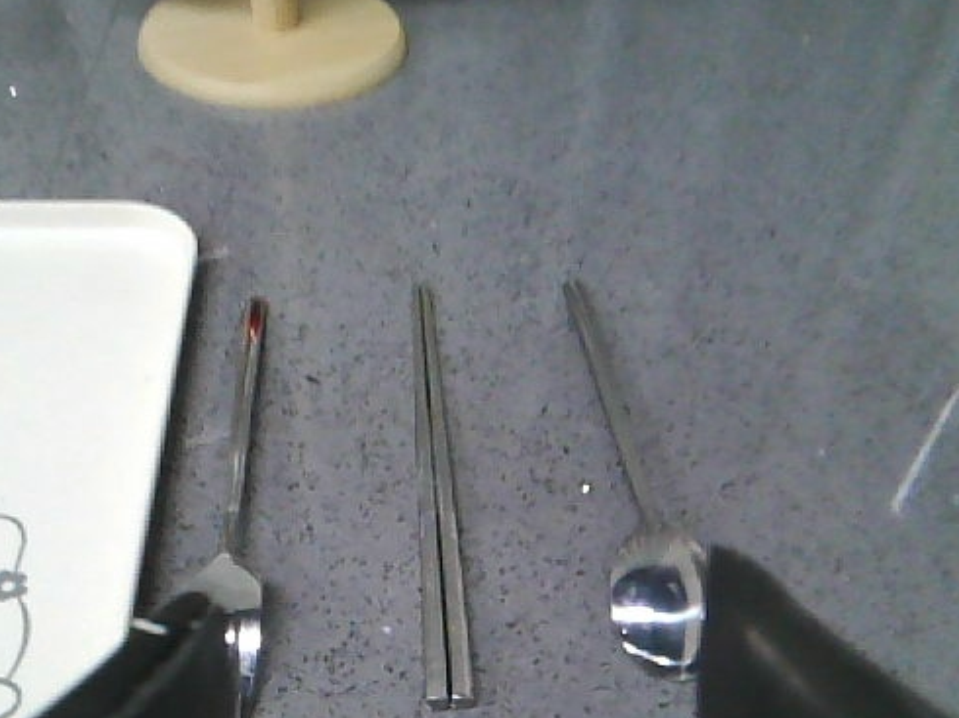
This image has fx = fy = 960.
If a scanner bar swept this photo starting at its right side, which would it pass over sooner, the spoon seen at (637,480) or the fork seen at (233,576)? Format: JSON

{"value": "the spoon"}

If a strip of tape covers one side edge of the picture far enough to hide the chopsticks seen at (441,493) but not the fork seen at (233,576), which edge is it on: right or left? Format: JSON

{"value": "right"}

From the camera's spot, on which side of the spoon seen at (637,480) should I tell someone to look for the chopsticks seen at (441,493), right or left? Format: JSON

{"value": "left"}

